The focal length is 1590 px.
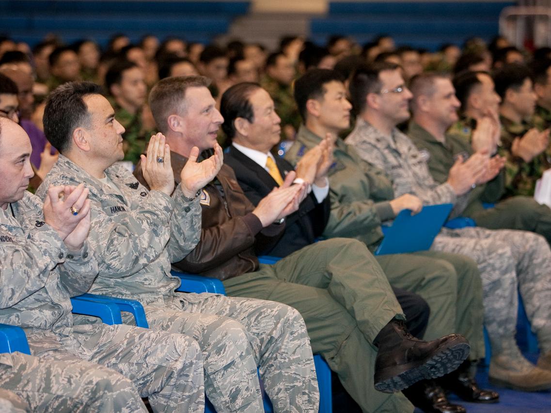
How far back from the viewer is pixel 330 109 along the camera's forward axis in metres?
7.44

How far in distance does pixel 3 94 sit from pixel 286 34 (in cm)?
1842

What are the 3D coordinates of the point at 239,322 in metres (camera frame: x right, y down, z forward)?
(-0.12, 0.37, 5.09)

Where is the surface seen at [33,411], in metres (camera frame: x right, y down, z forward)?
(-0.61, 0.52, 4.02)

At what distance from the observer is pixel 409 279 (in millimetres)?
6565

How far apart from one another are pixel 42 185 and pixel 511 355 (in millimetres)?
2658

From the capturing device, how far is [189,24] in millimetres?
25409

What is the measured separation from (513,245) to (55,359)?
12.2 feet

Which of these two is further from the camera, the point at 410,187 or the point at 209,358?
the point at 410,187

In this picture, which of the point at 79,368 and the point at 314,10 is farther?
the point at 314,10

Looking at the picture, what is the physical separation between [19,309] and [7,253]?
0.20m

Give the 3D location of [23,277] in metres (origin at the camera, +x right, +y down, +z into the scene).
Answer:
(-0.68, 0.19, 4.26)

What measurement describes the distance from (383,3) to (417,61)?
38.1 ft

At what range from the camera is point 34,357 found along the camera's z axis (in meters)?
4.10

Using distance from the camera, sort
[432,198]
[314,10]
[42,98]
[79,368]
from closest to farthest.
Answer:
1. [79,368]
2. [432,198]
3. [42,98]
4. [314,10]

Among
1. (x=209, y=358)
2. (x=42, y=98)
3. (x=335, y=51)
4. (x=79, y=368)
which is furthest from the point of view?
(x=335, y=51)

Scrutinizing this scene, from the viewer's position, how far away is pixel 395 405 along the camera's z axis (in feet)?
18.0

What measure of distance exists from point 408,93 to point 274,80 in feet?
21.2

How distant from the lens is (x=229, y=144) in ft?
22.6

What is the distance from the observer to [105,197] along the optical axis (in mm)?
5091

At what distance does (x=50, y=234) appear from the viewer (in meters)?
4.28

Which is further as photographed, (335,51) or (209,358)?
(335,51)

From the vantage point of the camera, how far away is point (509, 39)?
807 inches
